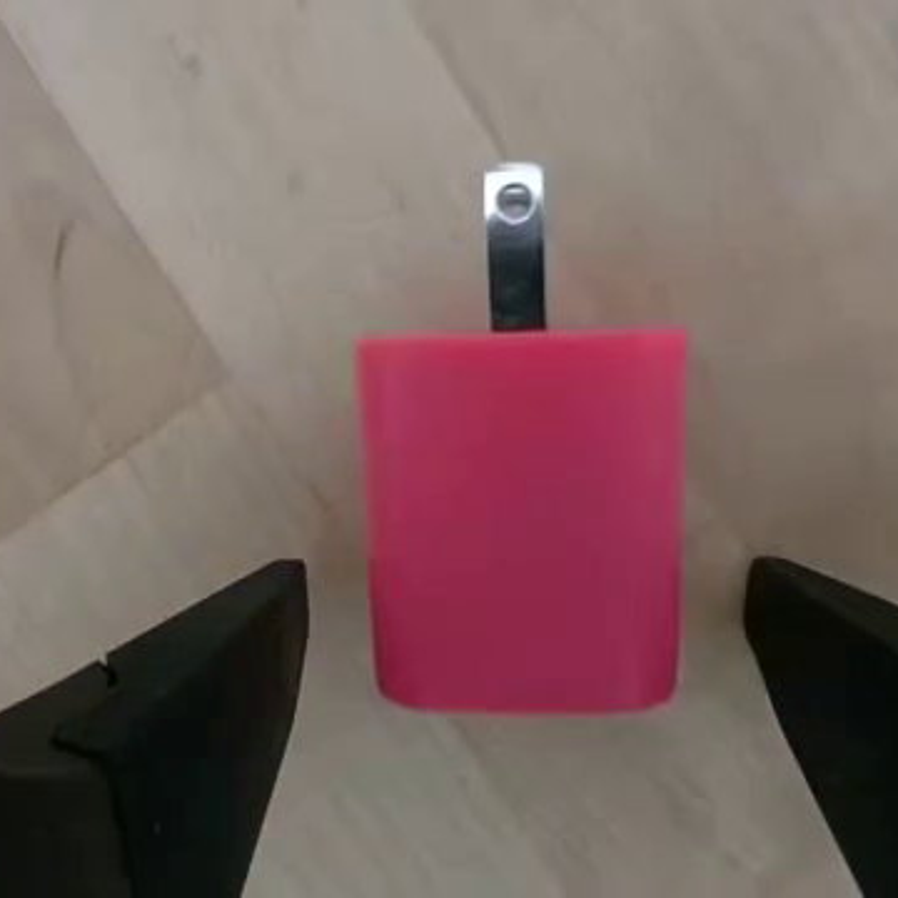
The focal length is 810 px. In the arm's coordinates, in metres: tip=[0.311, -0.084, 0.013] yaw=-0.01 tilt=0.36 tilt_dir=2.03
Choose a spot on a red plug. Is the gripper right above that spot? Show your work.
Red plug: at (520, 520)
Spot straight below the gripper: (528, 588)
Offset right in the picture ≈ 0.001 m
Offset up in the picture ≈ 0.014 m
Picture right, in the arm's axes = (cos(yaw), sin(yaw)) = (cos(-0.01), sin(-0.01)) = (1.000, -0.010)
Picture up, in the arm's axes = (-sin(yaw), cos(yaw)) = (0.010, 1.000)
Move = offset right × picture right + offset up × picture up = 0.001 × (1.000, -0.010) + 0.014 × (0.010, 1.000) = (0.001, 0.014) m
Goal = tip + move = (0.311, -0.084) + (0.001, 0.014) = (0.312, -0.070) m
Distance to move = √(0.001² + 0.014²) = 0.014 m
Lined up (within 0.02 m)? 0.014 < 0.02, so yes
